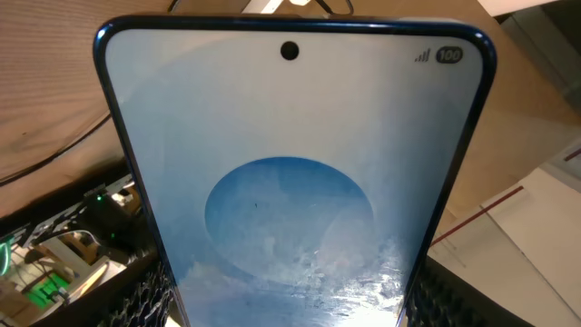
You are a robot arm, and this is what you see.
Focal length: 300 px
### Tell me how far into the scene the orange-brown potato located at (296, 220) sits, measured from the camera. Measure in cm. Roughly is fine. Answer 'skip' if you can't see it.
skip

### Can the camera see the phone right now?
yes

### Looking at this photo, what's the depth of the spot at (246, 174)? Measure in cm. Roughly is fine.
7 cm

